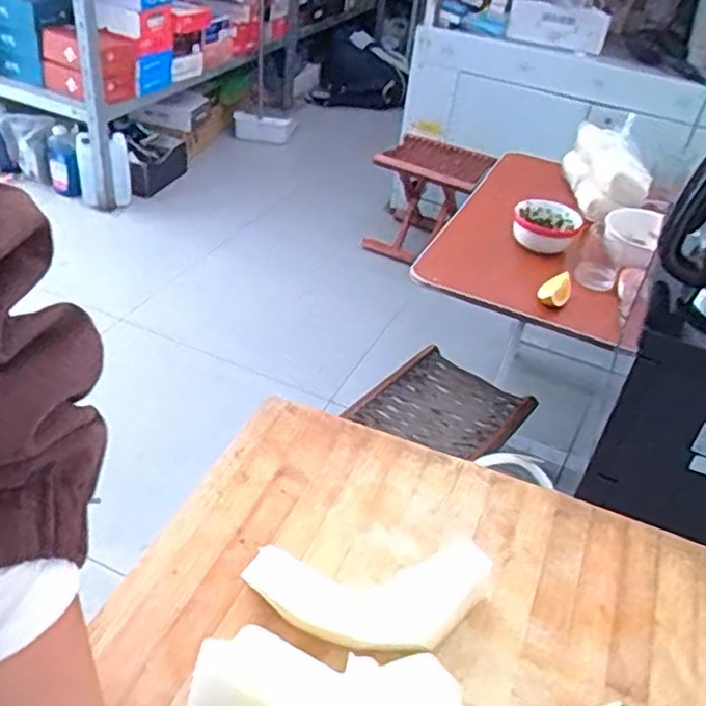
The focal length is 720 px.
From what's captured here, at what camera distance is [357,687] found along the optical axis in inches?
12.91

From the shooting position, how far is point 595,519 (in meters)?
0.45

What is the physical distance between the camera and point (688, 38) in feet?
7.02

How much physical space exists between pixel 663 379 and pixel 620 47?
1668mm

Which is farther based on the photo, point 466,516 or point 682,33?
point 682,33

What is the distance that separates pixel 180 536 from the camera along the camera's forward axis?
0.42 metres

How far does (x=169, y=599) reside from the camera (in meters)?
0.39

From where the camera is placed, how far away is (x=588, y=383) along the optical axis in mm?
1722

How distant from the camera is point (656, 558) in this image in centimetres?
43.6

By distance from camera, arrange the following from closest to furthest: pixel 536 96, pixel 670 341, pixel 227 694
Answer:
pixel 227 694
pixel 670 341
pixel 536 96

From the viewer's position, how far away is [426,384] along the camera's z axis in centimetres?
126.1

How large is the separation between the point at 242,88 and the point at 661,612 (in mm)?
2396

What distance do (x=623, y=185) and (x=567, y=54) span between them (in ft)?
2.46

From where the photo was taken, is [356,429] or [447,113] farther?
[447,113]

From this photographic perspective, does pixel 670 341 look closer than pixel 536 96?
Yes

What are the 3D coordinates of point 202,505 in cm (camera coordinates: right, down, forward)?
(-9.2, 9.3, 43.9)

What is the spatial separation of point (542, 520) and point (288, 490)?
16.1 cm

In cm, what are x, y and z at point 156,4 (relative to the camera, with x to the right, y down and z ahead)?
(-52.1, -92.2, 190.1)

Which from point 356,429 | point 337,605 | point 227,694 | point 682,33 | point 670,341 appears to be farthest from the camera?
point 682,33

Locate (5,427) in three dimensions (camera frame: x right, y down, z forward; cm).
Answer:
(-11.0, 2.3, 22.7)

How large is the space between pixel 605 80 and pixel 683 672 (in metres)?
1.73

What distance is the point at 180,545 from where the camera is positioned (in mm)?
414

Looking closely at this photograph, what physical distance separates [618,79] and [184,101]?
4.281ft
